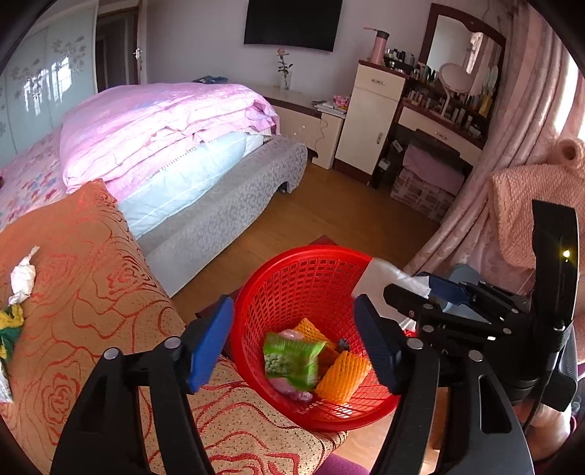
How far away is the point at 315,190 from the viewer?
4.269 feet

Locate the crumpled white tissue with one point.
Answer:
(23, 278)

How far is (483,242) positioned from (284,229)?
857mm

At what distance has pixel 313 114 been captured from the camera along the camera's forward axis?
4.262 ft

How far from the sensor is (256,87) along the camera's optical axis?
1.625 m

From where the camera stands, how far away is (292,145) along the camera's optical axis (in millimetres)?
1017

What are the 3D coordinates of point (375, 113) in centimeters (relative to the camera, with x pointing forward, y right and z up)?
(108.5, 48.0, 75.3)

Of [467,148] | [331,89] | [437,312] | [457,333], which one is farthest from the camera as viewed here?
[331,89]

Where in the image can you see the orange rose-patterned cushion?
(91, 292)

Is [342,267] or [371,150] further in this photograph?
[371,150]

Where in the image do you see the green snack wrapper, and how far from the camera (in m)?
[291,360], 0.278 m

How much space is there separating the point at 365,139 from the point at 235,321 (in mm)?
1359

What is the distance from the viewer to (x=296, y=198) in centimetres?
122.0

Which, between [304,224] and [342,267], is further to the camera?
[304,224]

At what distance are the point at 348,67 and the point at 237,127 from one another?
1.163 m

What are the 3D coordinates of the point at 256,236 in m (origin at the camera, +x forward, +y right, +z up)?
(1.002, -0.161, 0.032)

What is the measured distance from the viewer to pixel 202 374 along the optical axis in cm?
6.9

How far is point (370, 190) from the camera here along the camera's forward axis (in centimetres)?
140.3

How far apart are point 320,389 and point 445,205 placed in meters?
1.423

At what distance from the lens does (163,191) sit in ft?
1.993
